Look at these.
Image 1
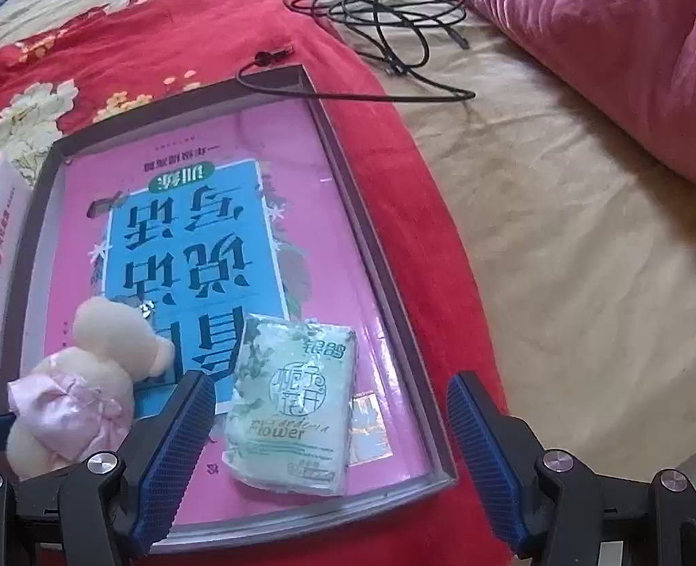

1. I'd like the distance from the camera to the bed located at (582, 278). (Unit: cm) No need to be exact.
23
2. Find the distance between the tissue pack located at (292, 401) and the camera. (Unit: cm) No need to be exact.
17
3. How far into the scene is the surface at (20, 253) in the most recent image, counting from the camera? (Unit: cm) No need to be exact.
22
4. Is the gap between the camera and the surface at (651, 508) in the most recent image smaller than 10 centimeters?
yes
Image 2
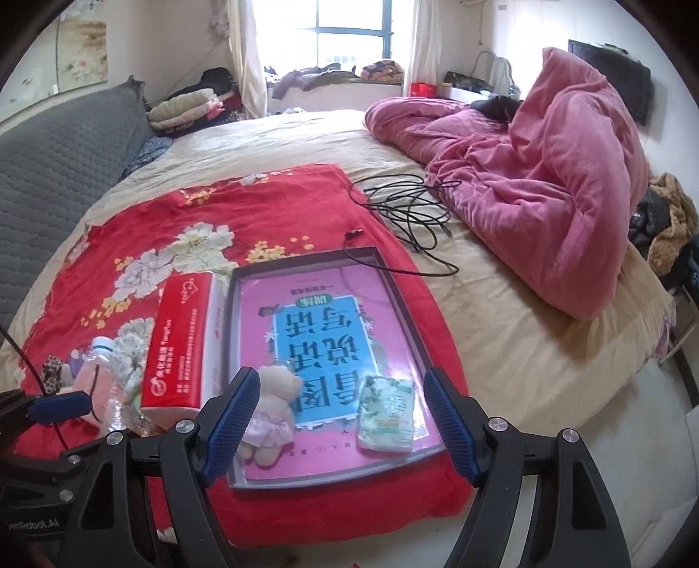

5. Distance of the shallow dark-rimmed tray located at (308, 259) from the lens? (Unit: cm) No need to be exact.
41
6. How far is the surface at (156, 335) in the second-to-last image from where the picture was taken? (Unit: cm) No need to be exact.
20
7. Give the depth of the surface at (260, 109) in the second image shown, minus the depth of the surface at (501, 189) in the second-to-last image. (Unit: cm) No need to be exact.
161
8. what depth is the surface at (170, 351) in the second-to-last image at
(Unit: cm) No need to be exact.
21
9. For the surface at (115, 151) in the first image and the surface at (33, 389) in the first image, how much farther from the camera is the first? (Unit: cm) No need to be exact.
15
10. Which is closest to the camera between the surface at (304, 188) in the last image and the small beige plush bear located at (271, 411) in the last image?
small beige plush bear located at (271, 411) in the last image
